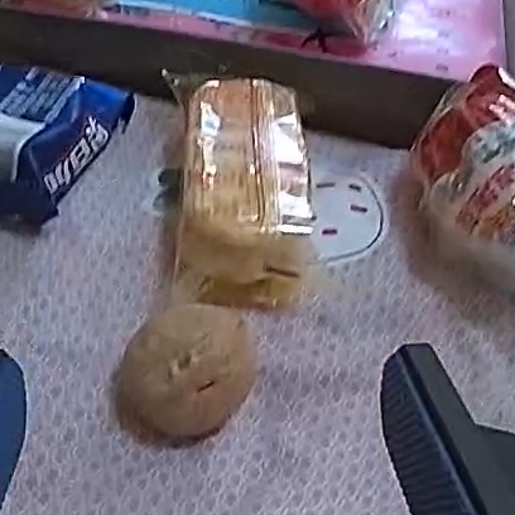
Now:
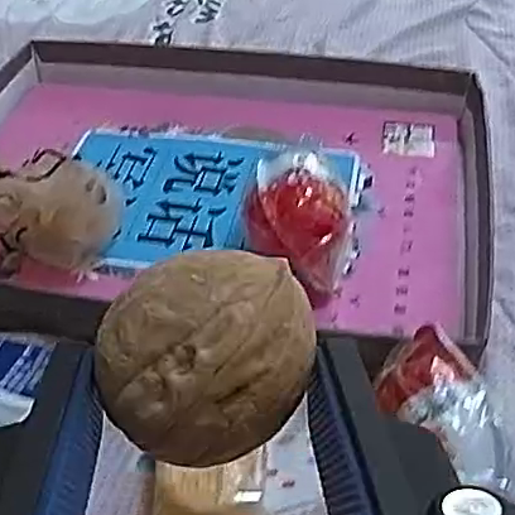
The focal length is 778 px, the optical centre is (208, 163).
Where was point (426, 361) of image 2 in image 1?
[489, 99]
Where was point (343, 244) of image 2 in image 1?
out of view
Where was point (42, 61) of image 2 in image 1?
out of view
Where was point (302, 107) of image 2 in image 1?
out of view
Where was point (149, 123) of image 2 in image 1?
out of view
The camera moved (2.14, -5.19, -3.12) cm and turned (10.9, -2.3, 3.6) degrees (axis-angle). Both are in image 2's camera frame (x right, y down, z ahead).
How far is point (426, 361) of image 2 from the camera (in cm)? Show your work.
In image 1: (489, 99)
Lens distortion: too large to triangulate
Depth: about 26.1 cm
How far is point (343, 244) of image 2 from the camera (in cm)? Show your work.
In image 1: out of view, so can't triangulate
Depth: about 34.5 cm
